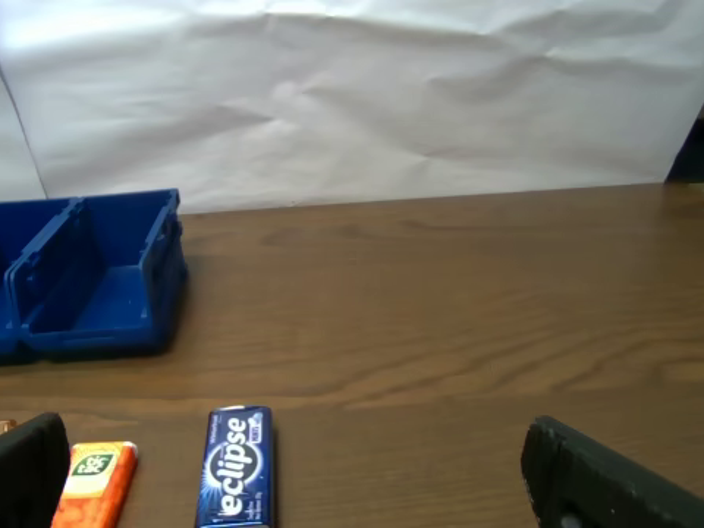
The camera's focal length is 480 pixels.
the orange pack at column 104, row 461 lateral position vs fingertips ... 11.6 centimeters to the left
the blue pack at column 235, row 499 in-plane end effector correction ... 3.5 centimeters to the left, 14.7 centimeters down
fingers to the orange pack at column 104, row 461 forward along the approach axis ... 11.7 centimeters
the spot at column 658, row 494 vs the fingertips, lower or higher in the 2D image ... lower
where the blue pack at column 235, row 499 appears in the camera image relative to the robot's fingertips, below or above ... below
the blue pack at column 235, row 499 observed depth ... 24.6 centimeters
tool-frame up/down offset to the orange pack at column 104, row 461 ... 15.7 centimeters down
